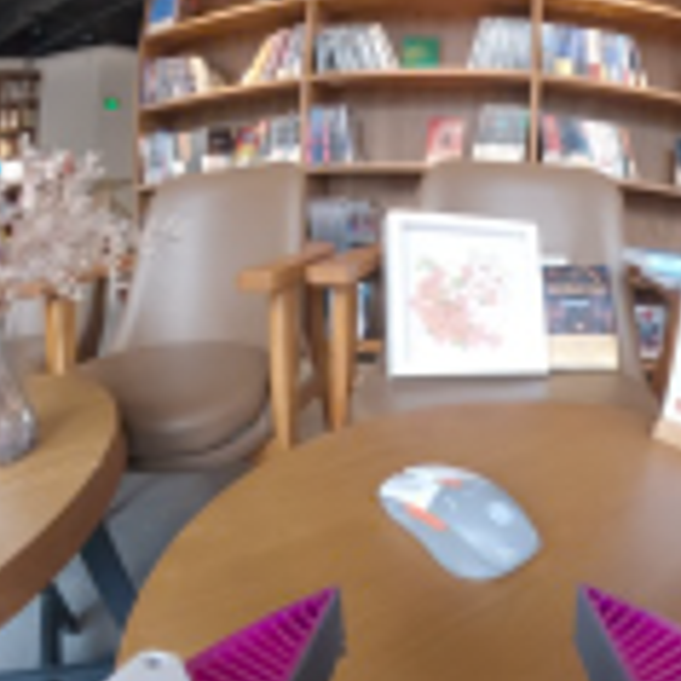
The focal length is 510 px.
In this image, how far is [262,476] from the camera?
425mm

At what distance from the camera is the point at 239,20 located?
1.827 metres

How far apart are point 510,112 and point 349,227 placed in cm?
75.4

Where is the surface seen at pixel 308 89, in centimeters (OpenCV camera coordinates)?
(-17.4, -98.1, 181.0)

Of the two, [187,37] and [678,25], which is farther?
[187,37]

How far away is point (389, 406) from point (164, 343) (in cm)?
65.8

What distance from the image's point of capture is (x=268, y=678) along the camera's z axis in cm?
9.8

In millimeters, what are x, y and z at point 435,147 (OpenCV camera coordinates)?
(358, -816, 1985)

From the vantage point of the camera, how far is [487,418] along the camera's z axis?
19.80 inches

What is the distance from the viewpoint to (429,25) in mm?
1832

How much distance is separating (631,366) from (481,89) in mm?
1479

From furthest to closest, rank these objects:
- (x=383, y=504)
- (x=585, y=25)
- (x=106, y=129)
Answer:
(x=106, y=129) > (x=585, y=25) > (x=383, y=504)

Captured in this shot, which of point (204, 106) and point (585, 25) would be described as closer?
point (585, 25)

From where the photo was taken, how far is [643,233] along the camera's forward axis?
72.64 inches

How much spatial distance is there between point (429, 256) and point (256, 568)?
0.668 m

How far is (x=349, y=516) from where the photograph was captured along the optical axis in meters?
0.365

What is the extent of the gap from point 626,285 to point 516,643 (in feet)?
2.870

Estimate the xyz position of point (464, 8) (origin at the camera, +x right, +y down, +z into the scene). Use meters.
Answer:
(0.402, -1.382, 1.698)

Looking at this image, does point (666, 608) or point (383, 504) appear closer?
point (666, 608)

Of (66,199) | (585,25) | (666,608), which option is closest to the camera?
(666,608)

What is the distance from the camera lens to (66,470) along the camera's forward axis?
1.426 ft

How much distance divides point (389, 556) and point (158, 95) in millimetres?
2291

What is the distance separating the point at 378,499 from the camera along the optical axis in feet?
1.251
